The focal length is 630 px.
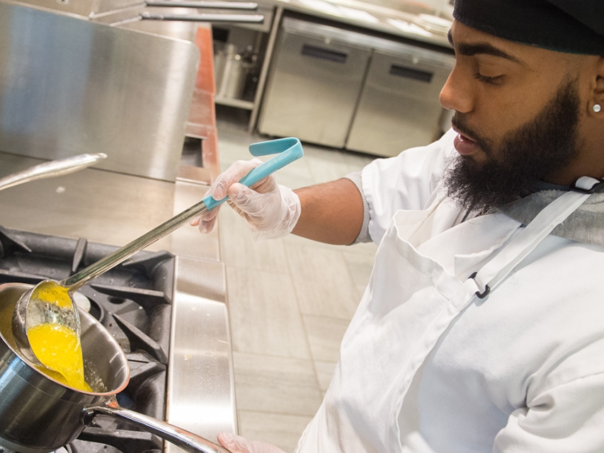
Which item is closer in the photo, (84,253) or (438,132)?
(84,253)

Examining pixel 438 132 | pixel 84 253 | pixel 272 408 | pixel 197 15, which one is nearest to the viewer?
pixel 84 253

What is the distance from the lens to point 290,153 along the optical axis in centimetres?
99

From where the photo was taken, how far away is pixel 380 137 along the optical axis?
15.7ft

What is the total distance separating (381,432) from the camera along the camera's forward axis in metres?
0.94

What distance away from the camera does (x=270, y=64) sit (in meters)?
4.55

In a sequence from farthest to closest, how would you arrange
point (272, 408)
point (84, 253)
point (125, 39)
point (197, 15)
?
1. point (272, 408)
2. point (197, 15)
3. point (125, 39)
4. point (84, 253)

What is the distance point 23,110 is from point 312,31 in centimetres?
307

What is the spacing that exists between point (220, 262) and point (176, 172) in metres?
0.39

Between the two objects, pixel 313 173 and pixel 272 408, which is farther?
pixel 313 173

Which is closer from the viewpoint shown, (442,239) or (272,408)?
(442,239)

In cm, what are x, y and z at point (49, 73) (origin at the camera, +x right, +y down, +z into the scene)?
(-59, -35, 146)

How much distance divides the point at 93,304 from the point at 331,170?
11.2 feet

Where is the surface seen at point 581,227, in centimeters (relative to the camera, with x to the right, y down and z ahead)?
(37, 0, 85)

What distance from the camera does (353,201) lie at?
129 centimetres

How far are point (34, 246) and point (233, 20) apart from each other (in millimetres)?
770

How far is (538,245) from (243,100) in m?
4.00

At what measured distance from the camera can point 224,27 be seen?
186 inches

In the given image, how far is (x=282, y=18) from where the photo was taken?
14.3 feet

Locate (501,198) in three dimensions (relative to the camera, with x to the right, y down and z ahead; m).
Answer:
(0.29, -0.04, 0.93)

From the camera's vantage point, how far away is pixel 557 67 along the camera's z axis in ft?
2.63

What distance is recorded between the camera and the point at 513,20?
2.53 feet

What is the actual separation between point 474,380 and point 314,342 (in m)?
1.90
